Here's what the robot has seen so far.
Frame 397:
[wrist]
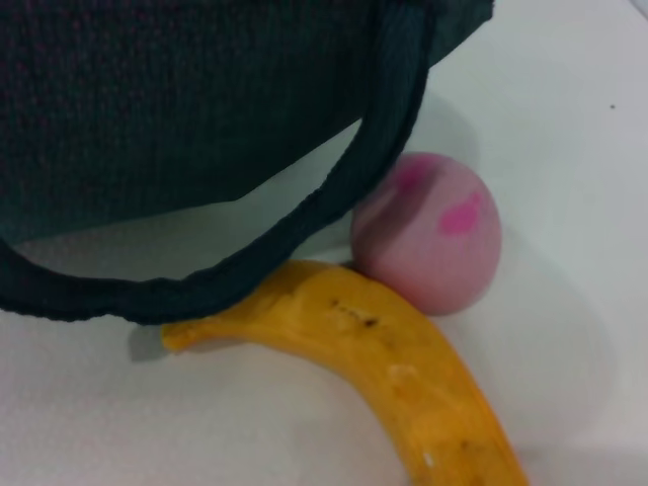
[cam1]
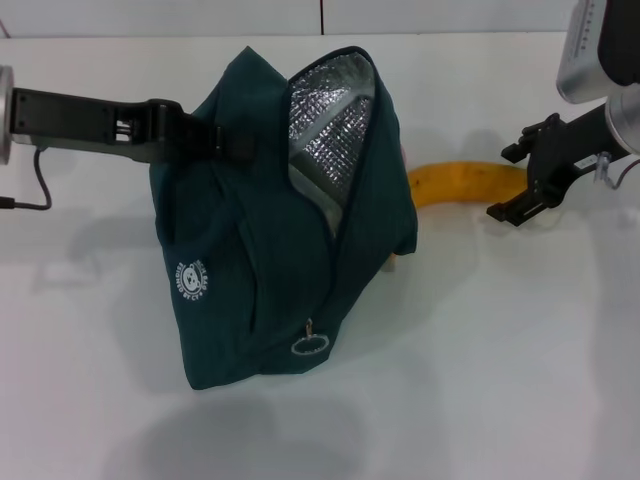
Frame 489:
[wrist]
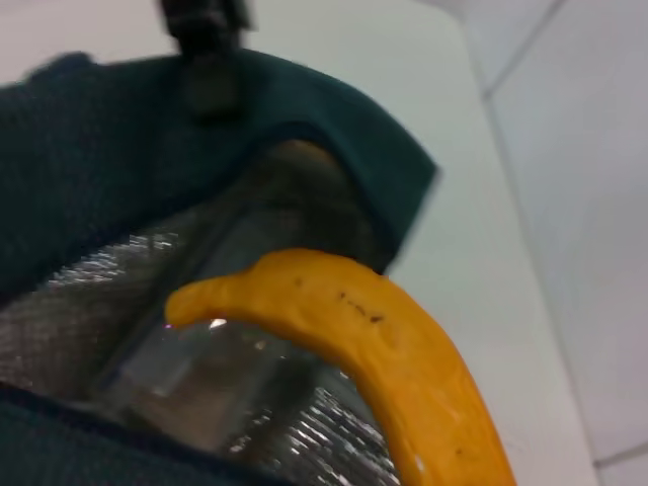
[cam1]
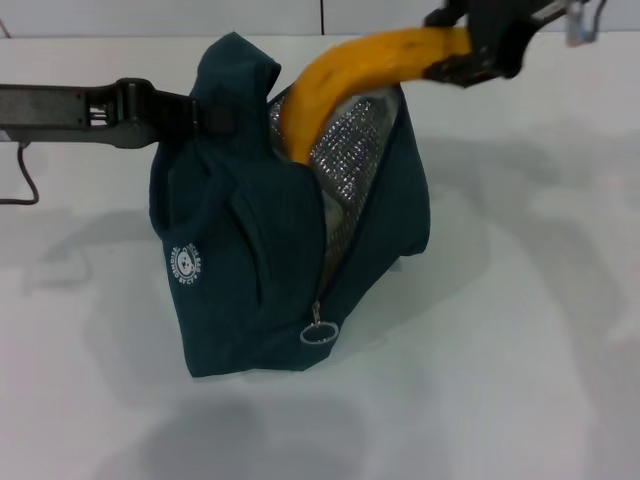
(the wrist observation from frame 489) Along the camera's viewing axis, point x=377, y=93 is 24 in out.
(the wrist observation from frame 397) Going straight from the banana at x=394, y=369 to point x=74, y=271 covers 5 in.
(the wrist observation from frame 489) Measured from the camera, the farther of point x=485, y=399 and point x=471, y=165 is point x=471, y=165.
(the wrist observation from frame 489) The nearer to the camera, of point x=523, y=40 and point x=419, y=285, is point x=419, y=285.
